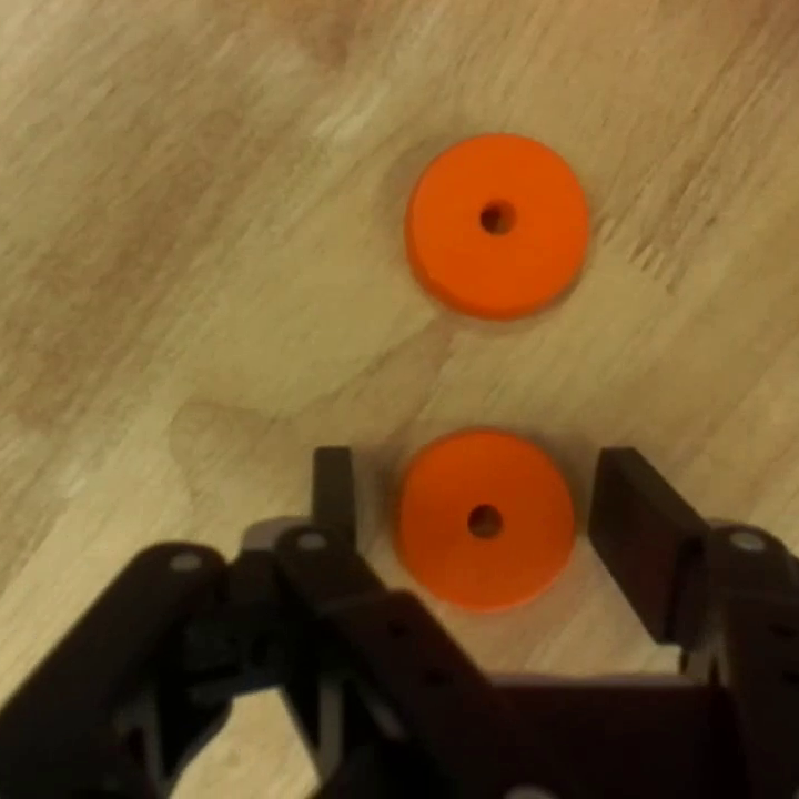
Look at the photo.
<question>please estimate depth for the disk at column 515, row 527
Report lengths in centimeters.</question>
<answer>16.1</answer>
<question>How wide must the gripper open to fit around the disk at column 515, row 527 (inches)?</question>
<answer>1.4</answer>
